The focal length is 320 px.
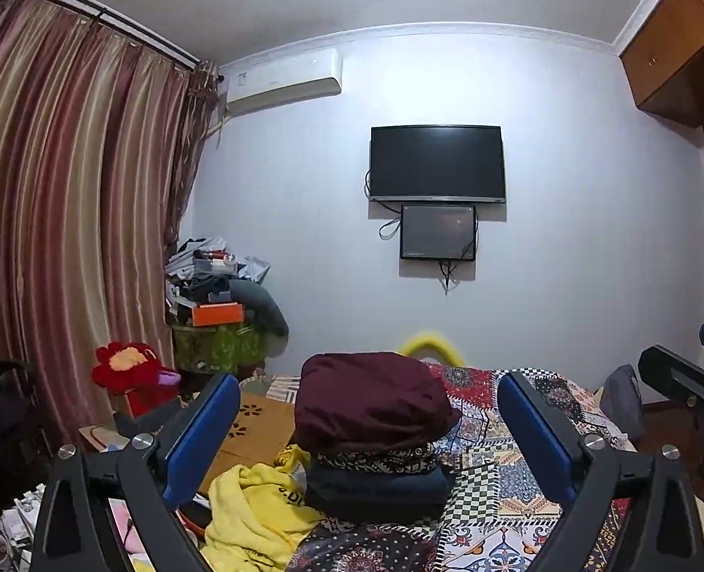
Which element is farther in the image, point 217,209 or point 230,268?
point 217,209

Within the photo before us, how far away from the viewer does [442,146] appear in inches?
58.51

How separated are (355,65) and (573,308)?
6.351 feet

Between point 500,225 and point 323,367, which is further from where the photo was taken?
point 500,225

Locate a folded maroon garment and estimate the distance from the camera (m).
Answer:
(373, 402), 0.451 m

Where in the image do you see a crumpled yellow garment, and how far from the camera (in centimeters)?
(255, 525), 38.1 centimeters

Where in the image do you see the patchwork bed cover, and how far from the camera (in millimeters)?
(511, 494), 427 millimeters

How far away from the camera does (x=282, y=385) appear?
118.0 centimetres

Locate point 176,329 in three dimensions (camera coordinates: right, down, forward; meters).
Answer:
(-0.965, 0.234, 1.532)

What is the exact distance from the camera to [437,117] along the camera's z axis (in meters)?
1.53

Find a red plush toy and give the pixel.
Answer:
[132, 371]

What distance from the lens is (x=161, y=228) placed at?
5.304 feet

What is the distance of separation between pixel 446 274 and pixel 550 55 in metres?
1.60

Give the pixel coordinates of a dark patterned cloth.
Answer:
(363, 571)

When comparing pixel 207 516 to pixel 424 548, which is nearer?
pixel 424 548

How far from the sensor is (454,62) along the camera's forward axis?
1458 mm

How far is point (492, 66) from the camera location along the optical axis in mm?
1396

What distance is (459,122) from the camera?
149.8 cm

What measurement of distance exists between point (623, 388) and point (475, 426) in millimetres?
1221

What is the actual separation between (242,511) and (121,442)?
704 millimetres

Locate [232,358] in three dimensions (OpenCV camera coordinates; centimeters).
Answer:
(-63.5, 37.8, 155.1)

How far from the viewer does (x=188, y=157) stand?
1.80 meters

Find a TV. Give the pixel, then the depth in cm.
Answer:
[437,164], 150.0 cm
